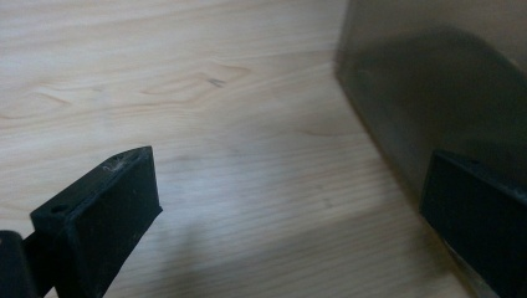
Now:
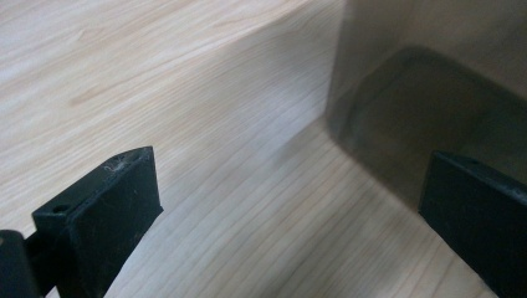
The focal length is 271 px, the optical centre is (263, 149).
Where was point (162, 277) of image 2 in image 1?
out of view
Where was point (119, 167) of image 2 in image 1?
on the gripper
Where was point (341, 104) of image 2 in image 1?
out of view
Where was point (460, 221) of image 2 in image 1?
on the gripper
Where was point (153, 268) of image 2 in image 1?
out of view
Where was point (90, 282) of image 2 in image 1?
on the gripper
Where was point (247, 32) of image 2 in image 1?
out of view
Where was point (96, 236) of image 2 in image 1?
on the gripper
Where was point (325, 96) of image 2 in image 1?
out of view
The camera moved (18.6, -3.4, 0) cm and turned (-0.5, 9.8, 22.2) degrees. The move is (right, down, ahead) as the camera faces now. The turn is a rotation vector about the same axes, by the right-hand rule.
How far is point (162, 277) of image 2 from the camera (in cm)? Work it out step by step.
In image 1: out of view, so can't triangulate
Depth ~ 12.6 cm
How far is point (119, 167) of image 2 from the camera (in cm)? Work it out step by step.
In image 1: it moves with the camera, so can't triangulate
Depth ~ 7.2 cm
